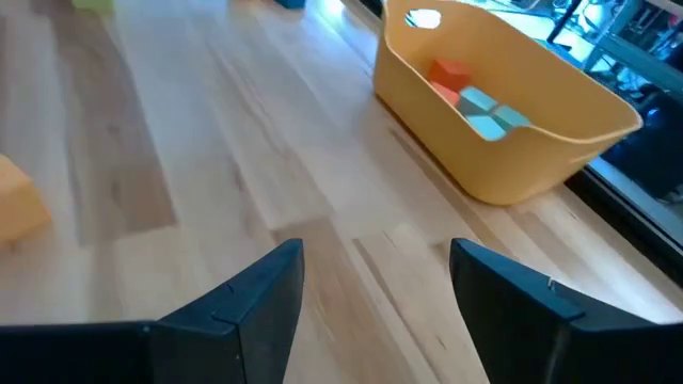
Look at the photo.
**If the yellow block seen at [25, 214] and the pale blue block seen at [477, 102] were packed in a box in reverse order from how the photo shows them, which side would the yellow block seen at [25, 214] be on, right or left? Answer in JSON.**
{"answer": "right"}

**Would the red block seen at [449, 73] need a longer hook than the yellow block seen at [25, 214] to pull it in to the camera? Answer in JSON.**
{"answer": "yes"}

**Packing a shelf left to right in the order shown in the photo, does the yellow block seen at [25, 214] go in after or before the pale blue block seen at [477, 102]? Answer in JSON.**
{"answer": "before"}

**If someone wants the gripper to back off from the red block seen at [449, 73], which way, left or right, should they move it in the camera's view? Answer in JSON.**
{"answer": "left"}

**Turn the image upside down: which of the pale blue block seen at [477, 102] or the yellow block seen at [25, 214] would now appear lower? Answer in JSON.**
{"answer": "the pale blue block"}

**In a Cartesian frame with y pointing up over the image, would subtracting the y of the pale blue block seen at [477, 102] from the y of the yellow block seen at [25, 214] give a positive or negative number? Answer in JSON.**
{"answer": "negative"}

